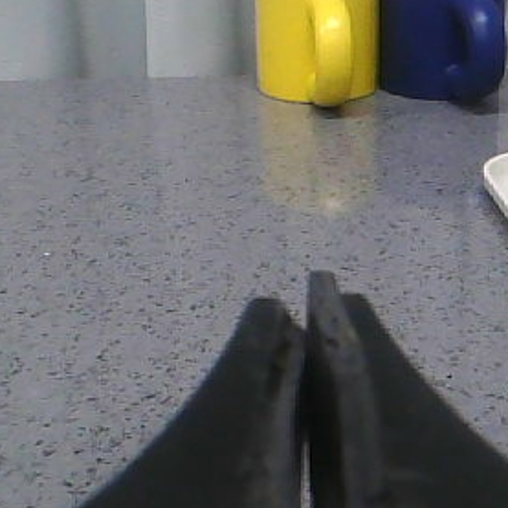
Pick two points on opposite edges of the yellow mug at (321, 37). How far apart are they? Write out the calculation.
True span ≈ 8.3 cm
Opposite edges: (257, 37), (376, 37)
Span in pixels = 376 − 257 = 119 px
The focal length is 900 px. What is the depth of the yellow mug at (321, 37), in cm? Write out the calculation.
Distance from the camera = focal length × true span / span in pixels = 900 × 8.3 / 119 = 62.8 cm
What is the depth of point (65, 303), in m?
0.35
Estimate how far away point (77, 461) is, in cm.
26.2
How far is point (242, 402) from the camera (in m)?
0.09
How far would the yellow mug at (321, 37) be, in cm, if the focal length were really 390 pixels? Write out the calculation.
Distance from the camera = focal length × true span / span in pixels = 390 × 8.3 / 119 = 27.2 cm
